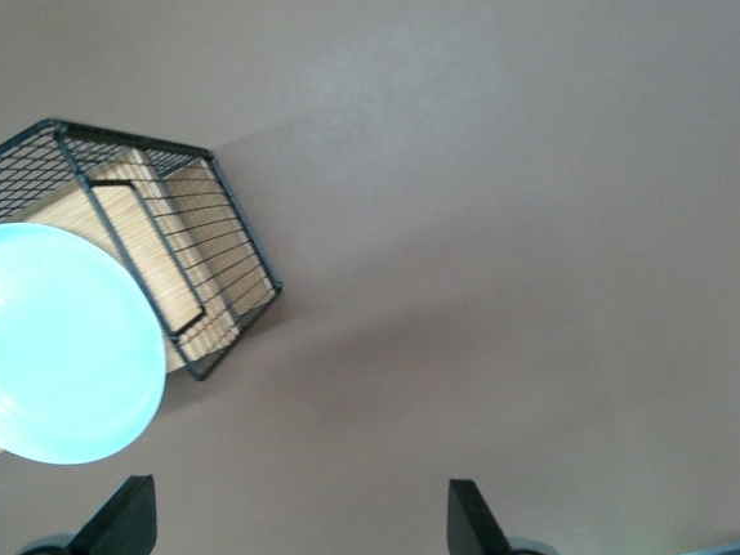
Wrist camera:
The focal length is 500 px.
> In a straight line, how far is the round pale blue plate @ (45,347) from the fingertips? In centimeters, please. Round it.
30 centimetres
